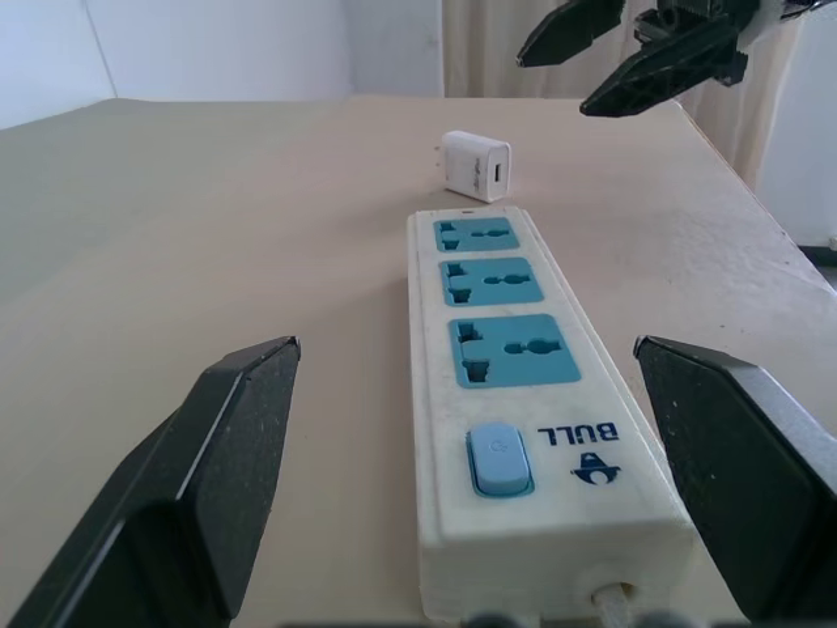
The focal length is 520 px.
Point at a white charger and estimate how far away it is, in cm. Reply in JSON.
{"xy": [478, 162], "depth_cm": 33.3}
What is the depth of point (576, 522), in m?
0.103
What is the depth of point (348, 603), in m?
0.126
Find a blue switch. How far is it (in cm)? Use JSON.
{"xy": [501, 474], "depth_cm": 11.0}
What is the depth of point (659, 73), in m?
0.245
